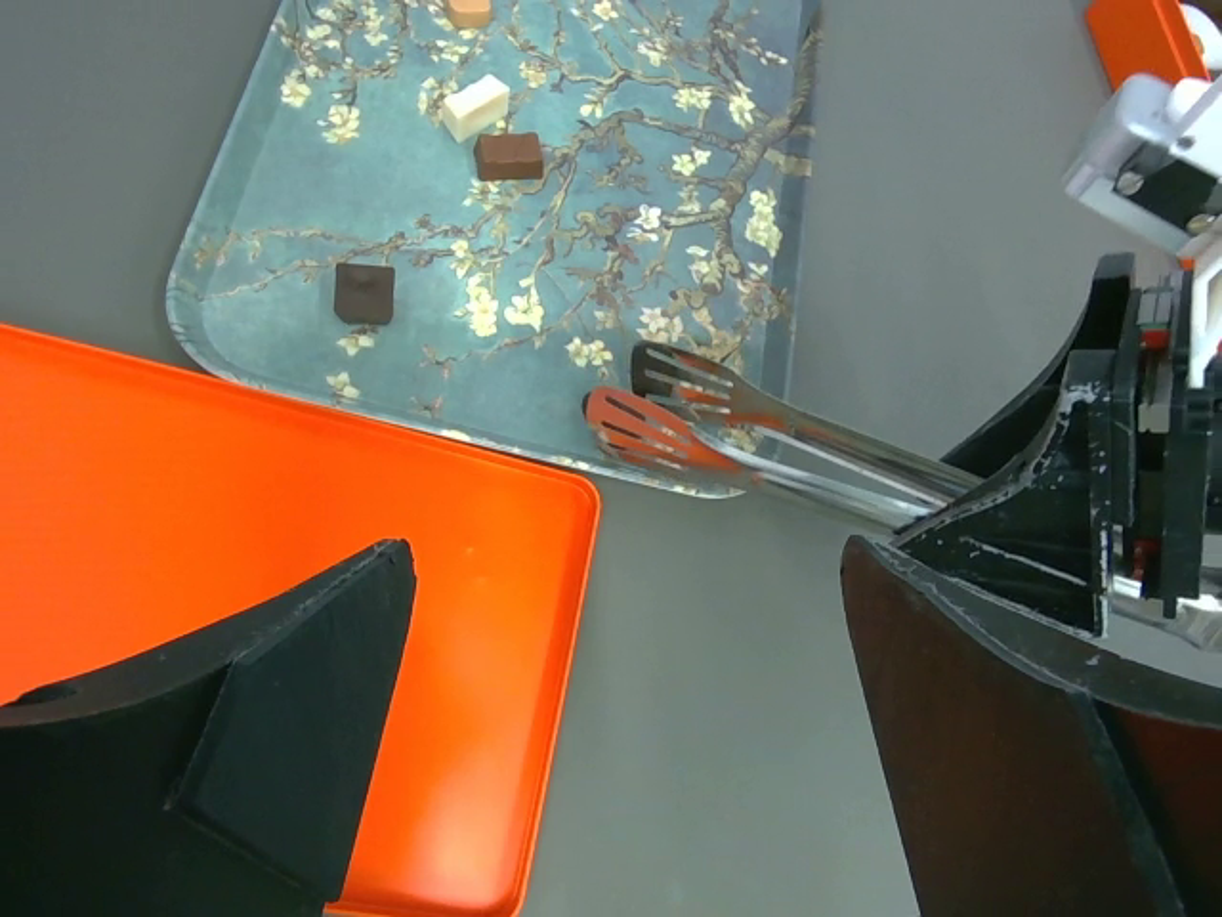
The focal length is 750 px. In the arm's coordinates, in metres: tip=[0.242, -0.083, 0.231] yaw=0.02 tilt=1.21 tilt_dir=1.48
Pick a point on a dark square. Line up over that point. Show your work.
Dark square: at (363, 285)
Where the gripper would land: (497, 645)
Gap right in the picture ≈ -0.077 m
Gap up in the picture ≈ 0.161 m
Picture right, in the arm's axes = (cos(yaw), sin(yaw)) = (cos(0.02), sin(0.02)) = (1.000, 0.020)
Picture up, in the arm's axes = (-sin(yaw), cos(yaw)) = (-0.020, 1.000)
Move = gap right × picture right + gap up × picture up = -0.077 × (1.000, 0.020) + 0.161 × (-0.020, 1.000) = (-0.080, 0.159) m
Target = tip + move = (0.242, -0.083) + (-0.080, 0.159) = (0.162, 0.076) m
Distance to move = √((-0.080)² + 0.159²) = 0.178 m
Lined up before moving (within 0.02 m)? 0.178 ≥ 0.02, so no
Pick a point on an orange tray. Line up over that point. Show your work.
Orange tray: at (172, 495)
Where the gripper would land: (497, 645)
Gap right in the picture ≈ -0.146 m
Gap up in the picture ≈ 0.058 m
Picture right, in the arm's axes = (cos(yaw), sin(yaw)) = (cos(0.02), sin(0.02)) = (1.000, 0.020)
Picture up, in the arm's axes = (-sin(yaw), cos(yaw)) = (-0.020, 1.000)
Move = gap right × picture right + gap up × picture up = -0.146 × (1.000, 0.020) + 0.058 × (-0.020, 1.000) = (-0.147, 0.055) m
Target = tip + move = (0.242, -0.083) + (-0.147, 0.055) = (0.095, -0.028) m
Distance to move = √((-0.147)² + 0.055²) = 0.157 m
Lined up before moving (within 0.02 m)? 0.157 ≥ 0.02, so no
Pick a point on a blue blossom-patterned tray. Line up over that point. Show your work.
Blue blossom-patterned tray: at (669, 106)
Where the gripper would land: (497, 645)
Gap right in the picture ≈ 0.081 m
Gap up in the picture ≈ 0.319 m
Picture right, in the arm's axes = (cos(yaw), sin(yaw)) = (cos(0.02), sin(0.02)) = (1.000, 0.020)
Picture up, in the arm's axes = (-sin(yaw), cos(yaw)) = (-0.020, 1.000)
Move = gap right × picture right + gap up × picture up = 0.081 × (1.000, 0.020) + 0.319 × (-0.020, 1.000) = (0.075, 0.321) m
Target = tip + move = (0.242, -0.083) + (0.075, 0.321) = (0.317, 0.238) m
Distance to move = √(0.075² + 0.321²) = 0.330 m
Lined up before moving (within 0.02 m)? 0.330 ≥ 0.02, so no
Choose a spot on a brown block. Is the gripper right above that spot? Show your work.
Brown block: at (506, 157)
Where the gripper would land: (497, 645)
Gap right in the picture ≈ -0.014 m
Gap up in the picture ≈ 0.249 m
Picture right, in the arm's axes = (cos(yaw), sin(yaw)) = (cos(0.02), sin(0.02)) = (1.000, 0.020)
Picture up, in the arm's axes = (-sin(yaw), cos(yaw)) = (-0.020, 1.000)
Move = gap right × picture right + gap up × picture up = -0.014 × (1.000, 0.020) + 0.249 × (-0.020, 1.000) = (-0.019, 0.249) m
Target = tip + move = (0.242, -0.083) + (-0.019, 0.249) = (0.223, 0.166) m
Distance to move = √((-0.019)² + 0.249²) = 0.250 m
Lined up (within 0.02 m)? 0.250 ≥ 0.02, so no
